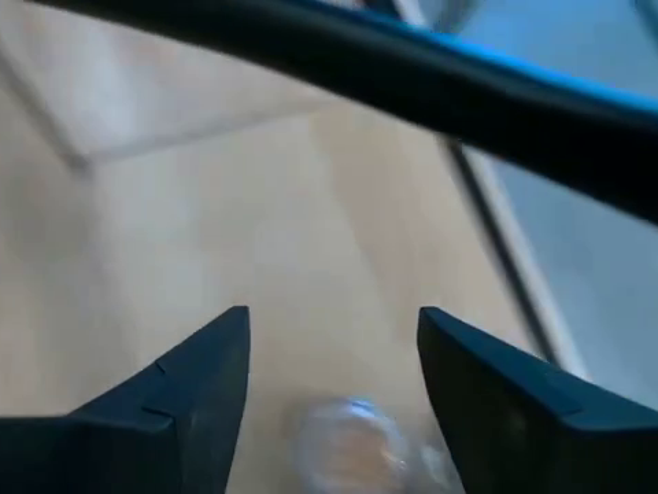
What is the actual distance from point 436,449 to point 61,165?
26.4 cm

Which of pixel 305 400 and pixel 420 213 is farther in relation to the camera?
pixel 420 213

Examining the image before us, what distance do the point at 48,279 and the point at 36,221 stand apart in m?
0.036

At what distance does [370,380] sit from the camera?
0.215 m

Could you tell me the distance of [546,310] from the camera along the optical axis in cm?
28.6

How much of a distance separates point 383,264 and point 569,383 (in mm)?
161

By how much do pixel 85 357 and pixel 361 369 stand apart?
15.1 centimetres

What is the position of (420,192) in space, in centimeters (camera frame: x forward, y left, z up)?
(24.4, -4.8, 2.9)

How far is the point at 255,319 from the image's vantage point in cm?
21.3

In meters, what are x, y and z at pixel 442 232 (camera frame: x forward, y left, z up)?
(0.240, -0.059, 0.008)

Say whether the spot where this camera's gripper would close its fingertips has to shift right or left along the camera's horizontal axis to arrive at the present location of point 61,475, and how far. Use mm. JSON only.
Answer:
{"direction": "left", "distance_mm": 23}

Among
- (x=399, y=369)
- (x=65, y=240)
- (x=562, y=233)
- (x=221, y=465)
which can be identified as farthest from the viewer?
(x=562, y=233)

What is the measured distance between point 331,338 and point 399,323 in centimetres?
3.5

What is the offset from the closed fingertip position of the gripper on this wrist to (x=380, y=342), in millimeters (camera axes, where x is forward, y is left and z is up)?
(111, -23, -28)

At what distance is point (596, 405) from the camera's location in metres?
0.063

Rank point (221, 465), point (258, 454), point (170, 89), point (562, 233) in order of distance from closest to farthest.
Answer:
point (221, 465) < point (258, 454) < point (170, 89) < point (562, 233)

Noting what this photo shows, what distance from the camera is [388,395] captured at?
0.214m

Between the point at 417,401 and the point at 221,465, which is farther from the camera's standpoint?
the point at 417,401

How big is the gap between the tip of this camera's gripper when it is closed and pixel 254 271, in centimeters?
11.6

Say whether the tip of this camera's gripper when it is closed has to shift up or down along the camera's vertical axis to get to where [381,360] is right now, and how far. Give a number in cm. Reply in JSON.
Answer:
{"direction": "down", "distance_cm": 3.6}

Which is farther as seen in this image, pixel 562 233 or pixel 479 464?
pixel 562 233

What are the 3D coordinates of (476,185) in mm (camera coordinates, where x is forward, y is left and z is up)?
(273, -87, 36)

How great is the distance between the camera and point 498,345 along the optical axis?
0.084 m

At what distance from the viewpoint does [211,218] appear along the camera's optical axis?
22.1cm

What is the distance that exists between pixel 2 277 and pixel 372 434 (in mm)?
218

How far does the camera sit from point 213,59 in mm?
301

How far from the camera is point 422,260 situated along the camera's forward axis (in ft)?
0.769
